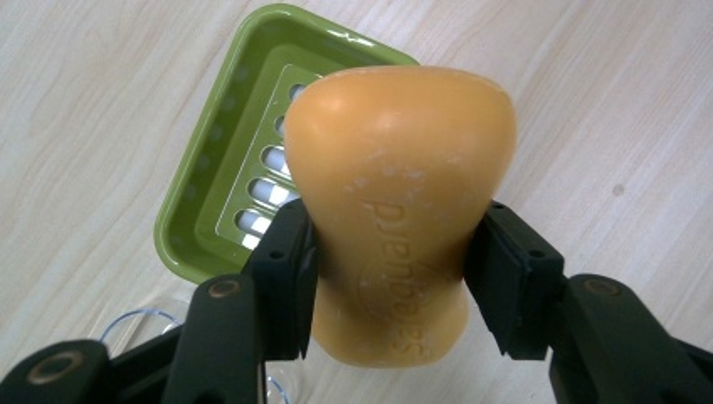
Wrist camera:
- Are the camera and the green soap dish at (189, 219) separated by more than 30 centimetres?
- No.
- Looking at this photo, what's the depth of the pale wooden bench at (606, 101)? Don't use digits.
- Twenty centimetres.
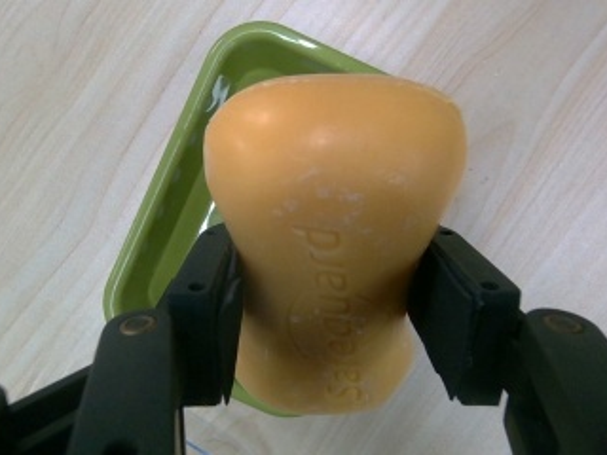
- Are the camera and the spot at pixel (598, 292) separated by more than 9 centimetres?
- Yes.
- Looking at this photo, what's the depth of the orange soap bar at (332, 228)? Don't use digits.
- Eight centimetres.
